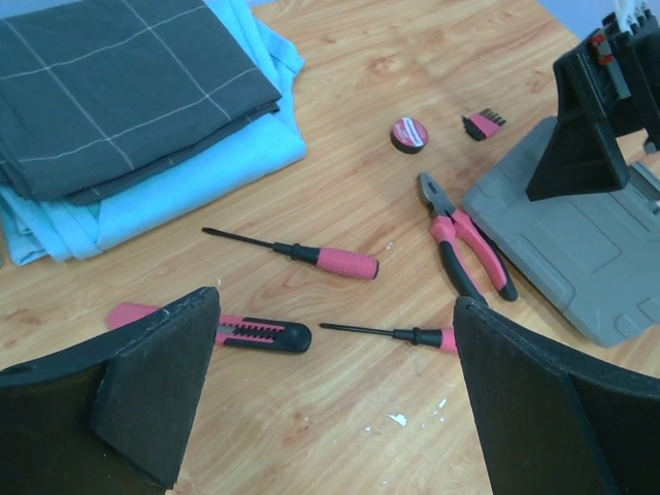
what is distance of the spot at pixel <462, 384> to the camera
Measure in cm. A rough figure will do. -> 36 cm
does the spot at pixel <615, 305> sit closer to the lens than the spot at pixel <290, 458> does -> No
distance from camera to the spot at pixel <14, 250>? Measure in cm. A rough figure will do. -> 31 cm
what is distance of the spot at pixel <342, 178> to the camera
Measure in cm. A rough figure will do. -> 42 cm
